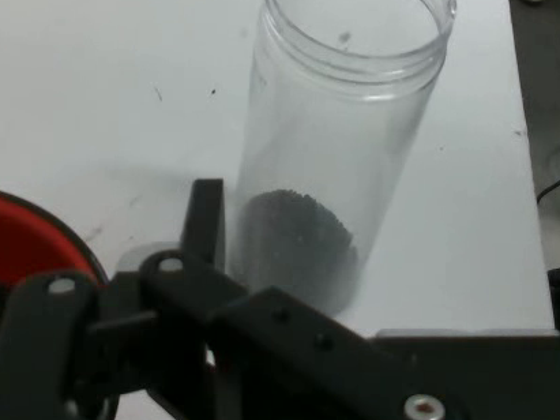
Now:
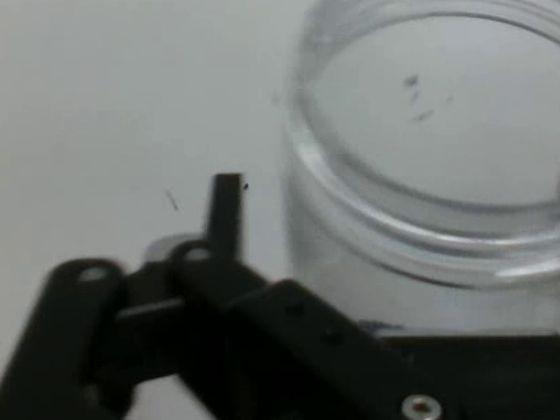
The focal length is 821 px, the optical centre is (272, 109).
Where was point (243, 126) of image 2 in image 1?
[216, 49]
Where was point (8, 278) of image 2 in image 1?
[34, 130]
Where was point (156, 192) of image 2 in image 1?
[146, 87]
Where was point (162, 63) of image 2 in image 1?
out of view
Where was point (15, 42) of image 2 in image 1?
out of view
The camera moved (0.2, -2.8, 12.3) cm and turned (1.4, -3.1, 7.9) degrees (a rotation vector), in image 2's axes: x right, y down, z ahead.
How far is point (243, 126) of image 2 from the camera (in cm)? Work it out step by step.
Same point in image 1: (216, 49)
Lens distortion: small
Corrected for the turn = (216, 49) rotated by (-1.4, 3.1, -7.9) degrees = (254, 74)
Shift in y = 74 - 126 = -52 px
Pixels from centre = 74 - 109 = -35 px
Depth = (focal length * move down - pixels from centre * move ahead) / shift = (821 * (-2.8) - (-35) * 12.3) / (-52) = (-2298.8 - (-430.5)) / (-52) = -1868.3 / (-52) = 35.9 cm
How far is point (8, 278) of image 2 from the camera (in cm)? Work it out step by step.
Same point in image 1: (34, 130)
Lens distortion: small
Corrected for the turn = (34, 130) rotated by (-1.4, 3.1, -7.9) degrees = (87, 179)
Shift in y = 179 - 278 = -99 px
Pixels from centre = 179 - 109 = 70 px
Depth = (focal length * move down - pixels from centre * move ahead) / shift = (821 * (-2.8) - 70 * 12.3) / (-99) = (-2298.8 - 861) / (-99) = -3159.8 / (-99) = 31.9 cm
